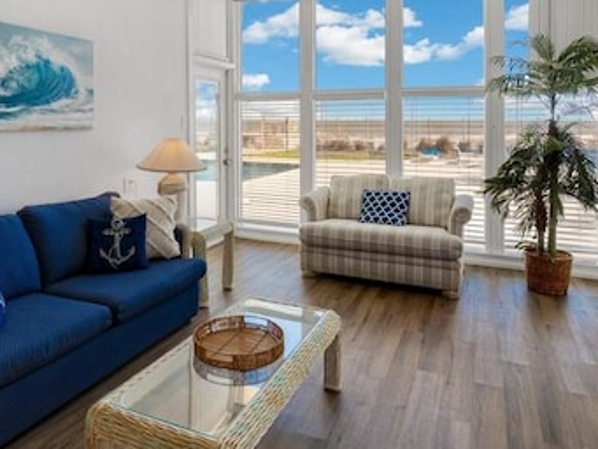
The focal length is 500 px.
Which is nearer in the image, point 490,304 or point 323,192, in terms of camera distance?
point 490,304

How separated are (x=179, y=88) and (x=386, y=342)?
9.83 feet

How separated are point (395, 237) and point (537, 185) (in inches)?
45.2

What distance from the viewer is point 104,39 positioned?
12.0 ft

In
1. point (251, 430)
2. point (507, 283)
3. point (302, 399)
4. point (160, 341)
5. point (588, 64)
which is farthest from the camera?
point (507, 283)

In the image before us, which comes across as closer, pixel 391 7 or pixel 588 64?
pixel 588 64

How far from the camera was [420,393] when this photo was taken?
2756mm

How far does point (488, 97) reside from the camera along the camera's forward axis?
4844mm

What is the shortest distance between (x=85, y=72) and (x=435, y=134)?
3361 millimetres

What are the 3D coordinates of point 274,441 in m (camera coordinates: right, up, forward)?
(-0.12, -0.92, 2.31)

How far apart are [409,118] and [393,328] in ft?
8.07

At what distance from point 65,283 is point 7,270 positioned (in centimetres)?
35

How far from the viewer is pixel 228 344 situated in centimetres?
222

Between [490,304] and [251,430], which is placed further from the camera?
[490,304]

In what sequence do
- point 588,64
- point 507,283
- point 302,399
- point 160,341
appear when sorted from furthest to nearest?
point 507,283, point 588,64, point 160,341, point 302,399

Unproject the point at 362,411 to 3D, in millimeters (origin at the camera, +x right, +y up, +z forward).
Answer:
(283, -872, 2570)

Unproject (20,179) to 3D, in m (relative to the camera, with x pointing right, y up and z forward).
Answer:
(-1.81, 0.29, 3.08)

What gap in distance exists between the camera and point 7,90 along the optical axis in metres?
2.86

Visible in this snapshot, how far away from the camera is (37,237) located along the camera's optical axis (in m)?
2.85

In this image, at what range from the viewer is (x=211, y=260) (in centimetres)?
509

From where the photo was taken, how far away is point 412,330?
3537 millimetres

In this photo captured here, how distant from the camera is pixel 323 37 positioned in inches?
213

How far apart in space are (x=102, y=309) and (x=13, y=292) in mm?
521
